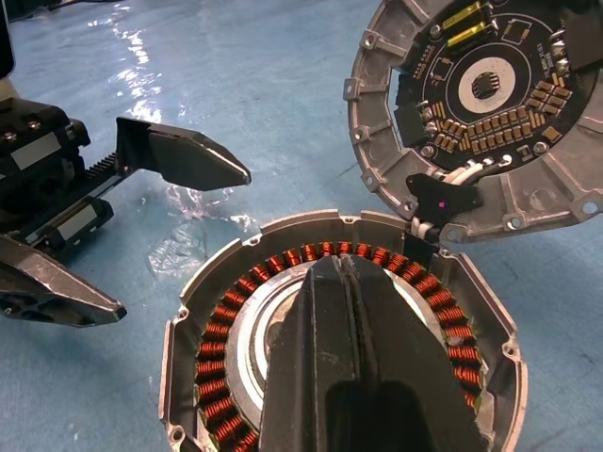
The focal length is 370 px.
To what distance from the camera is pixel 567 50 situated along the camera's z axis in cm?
9.8

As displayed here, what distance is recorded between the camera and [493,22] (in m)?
0.107

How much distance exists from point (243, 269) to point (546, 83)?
107 mm

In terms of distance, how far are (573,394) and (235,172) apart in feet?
0.478

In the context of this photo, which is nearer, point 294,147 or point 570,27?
point 570,27

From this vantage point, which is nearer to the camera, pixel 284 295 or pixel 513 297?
pixel 284 295

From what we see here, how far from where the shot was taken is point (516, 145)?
0.108 meters

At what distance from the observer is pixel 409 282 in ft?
0.394

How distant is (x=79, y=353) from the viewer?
0.142 m

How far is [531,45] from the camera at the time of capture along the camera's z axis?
103 mm

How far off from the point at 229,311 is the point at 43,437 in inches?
3.01

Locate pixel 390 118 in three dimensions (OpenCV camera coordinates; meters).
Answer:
(0.032, -0.038, 0.128)

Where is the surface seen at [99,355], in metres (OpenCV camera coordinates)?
(-0.075, 0.049, 0.141)

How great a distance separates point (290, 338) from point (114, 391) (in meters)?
0.095

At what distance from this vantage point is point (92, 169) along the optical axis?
18.5 centimetres

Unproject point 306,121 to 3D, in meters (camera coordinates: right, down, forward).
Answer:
(0.007, -0.072, 0.252)

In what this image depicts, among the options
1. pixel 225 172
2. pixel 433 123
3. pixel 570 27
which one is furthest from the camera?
pixel 225 172

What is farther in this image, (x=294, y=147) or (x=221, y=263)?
(x=294, y=147)

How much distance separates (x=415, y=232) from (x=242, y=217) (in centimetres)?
9.4

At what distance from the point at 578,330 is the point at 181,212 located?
0.594ft

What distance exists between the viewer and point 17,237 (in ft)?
0.473

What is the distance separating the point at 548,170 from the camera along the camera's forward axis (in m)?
0.101

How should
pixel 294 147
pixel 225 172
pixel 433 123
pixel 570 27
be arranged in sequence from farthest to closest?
pixel 294 147, pixel 225 172, pixel 433 123, pixel 570 27
